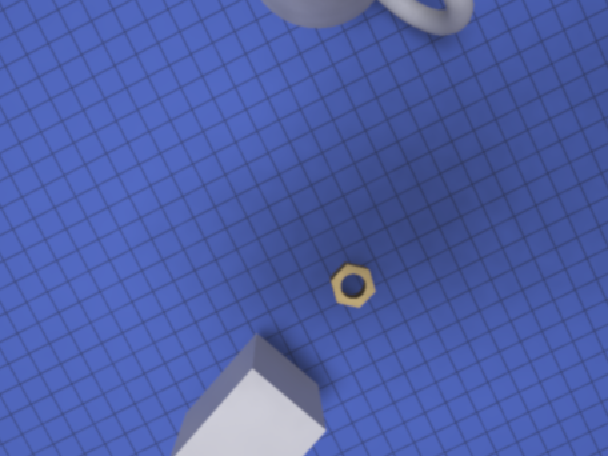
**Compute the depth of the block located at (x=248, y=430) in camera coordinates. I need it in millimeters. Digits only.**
269

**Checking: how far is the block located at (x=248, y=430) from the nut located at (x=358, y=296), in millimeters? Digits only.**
85

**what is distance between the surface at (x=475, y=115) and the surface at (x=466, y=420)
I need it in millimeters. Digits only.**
155

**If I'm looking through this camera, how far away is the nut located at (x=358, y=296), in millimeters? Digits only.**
314

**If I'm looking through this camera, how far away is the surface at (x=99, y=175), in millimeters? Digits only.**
310

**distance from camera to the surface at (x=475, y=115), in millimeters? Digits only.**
315

